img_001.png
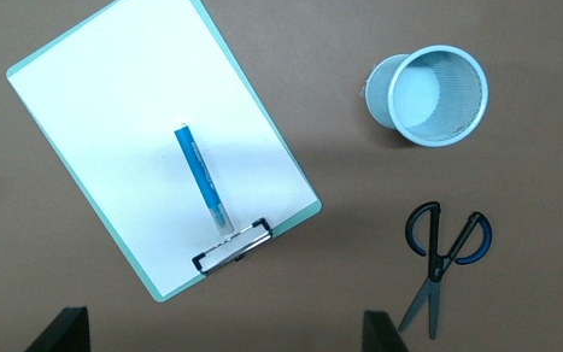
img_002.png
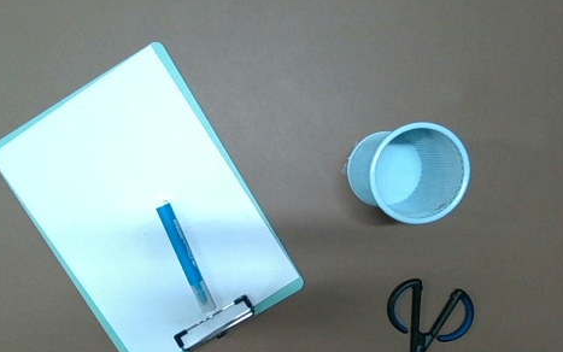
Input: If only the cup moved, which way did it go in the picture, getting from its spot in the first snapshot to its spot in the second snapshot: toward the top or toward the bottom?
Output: toward the bottom
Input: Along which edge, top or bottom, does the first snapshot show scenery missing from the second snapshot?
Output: bottom
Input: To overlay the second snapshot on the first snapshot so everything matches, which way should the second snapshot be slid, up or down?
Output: up
